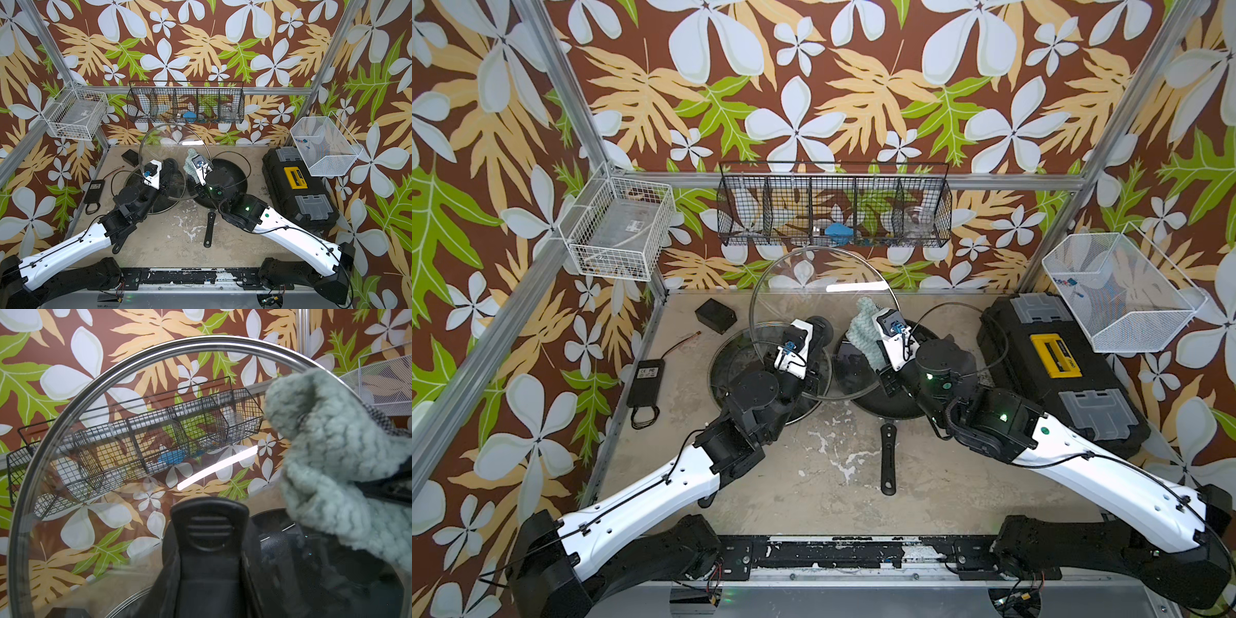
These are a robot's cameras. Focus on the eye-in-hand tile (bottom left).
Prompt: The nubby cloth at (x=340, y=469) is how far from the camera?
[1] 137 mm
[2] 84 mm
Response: 2

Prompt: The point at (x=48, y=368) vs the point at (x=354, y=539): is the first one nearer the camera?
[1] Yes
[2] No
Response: 2

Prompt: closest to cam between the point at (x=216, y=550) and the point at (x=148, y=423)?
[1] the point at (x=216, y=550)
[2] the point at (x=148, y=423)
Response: 1

